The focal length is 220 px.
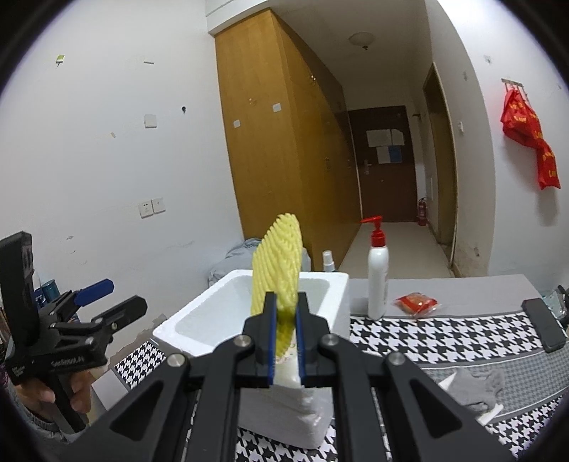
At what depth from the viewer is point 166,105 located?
3.422ft

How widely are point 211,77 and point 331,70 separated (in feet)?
6.751

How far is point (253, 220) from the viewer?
5.615 feet

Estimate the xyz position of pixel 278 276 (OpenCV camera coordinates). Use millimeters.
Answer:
(-3, 20, 127)

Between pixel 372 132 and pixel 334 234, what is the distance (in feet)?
7.525

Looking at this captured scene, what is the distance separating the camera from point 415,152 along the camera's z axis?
9.627ft

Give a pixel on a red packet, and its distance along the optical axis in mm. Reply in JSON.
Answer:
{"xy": [416, 302], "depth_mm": 368}

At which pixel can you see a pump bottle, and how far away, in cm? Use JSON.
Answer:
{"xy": [378, 281], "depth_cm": 36.0}

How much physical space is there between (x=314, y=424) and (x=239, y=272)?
0.236 meters

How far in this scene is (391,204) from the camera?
135.31 inches

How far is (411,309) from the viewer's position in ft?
1.179

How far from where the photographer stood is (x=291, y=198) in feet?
4.921

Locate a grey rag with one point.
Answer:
(477,386)

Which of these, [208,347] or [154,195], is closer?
[208,347]

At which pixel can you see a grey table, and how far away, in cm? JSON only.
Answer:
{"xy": [462, 284], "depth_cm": 39.6}

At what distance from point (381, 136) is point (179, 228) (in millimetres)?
3415

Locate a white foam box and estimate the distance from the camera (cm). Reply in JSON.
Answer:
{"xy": [331, 302], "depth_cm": 21.1}

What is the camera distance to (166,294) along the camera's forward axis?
1.137m

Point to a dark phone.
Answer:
(544,325)

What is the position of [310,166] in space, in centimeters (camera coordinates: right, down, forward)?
(19.8, -57.4, 158.8)

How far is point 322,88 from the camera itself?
1.970 meters

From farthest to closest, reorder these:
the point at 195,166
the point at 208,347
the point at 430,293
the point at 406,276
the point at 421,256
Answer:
the point at 421,256 > the point at 406,276 > the point at 195,166 > the point at 430,293 > the point at 208,347

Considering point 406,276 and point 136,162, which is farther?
point 406,276
